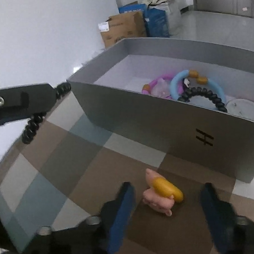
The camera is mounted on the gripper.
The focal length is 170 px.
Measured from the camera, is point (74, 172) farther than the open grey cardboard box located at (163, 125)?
yes

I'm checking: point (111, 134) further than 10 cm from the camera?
yes

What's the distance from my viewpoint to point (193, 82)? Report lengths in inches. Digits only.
6.9

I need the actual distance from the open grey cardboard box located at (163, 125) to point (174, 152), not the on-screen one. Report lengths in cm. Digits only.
3.1

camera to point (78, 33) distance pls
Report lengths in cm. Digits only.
99.6

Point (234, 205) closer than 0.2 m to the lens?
yes

